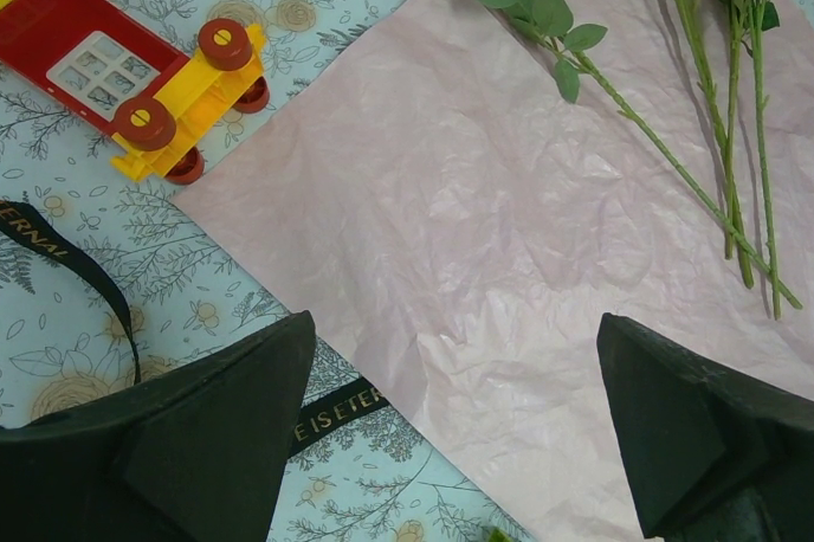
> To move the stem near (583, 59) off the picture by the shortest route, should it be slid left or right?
Right.
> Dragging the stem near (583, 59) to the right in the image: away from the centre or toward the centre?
Away from the centre.
